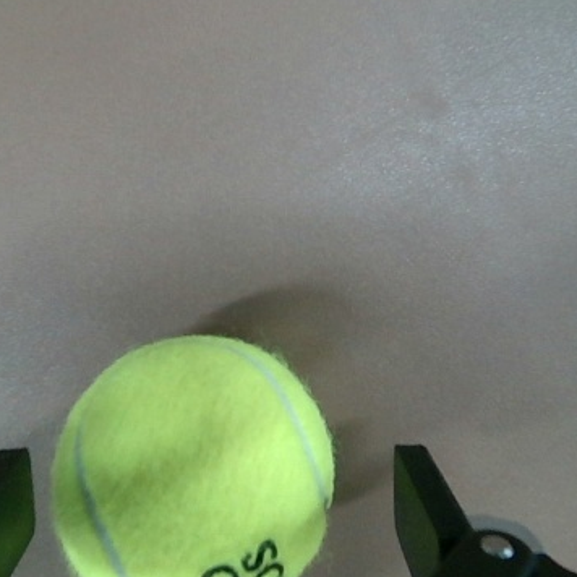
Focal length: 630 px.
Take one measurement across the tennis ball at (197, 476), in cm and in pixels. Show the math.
Real size: about 6.4 cm
Edge pixels: (52, 476), (333, 476)
Size in the image = 333 - 52 = 281 px
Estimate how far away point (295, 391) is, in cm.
15.1
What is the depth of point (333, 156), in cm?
18.5
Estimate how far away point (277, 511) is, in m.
0.13
